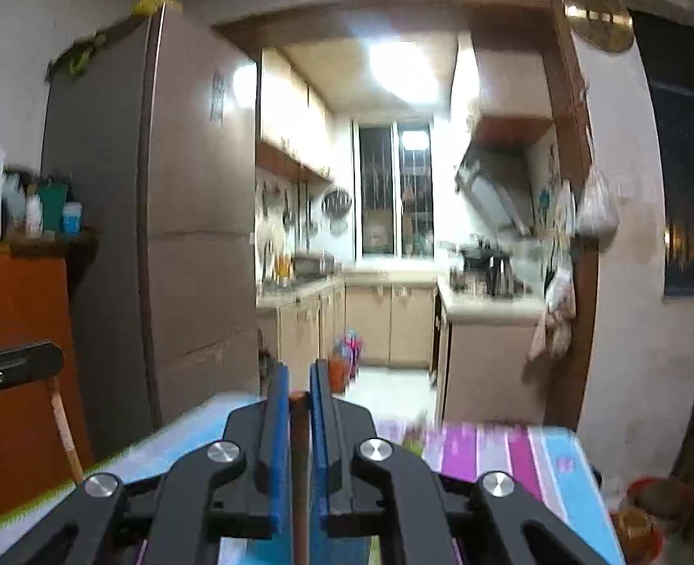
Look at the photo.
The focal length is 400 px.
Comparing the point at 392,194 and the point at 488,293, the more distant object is the point at 392,194.
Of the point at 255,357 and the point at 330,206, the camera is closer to the point at 255,357.
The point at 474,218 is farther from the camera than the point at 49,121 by 2.44 metres.
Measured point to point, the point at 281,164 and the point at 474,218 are 1.83 metres apart.
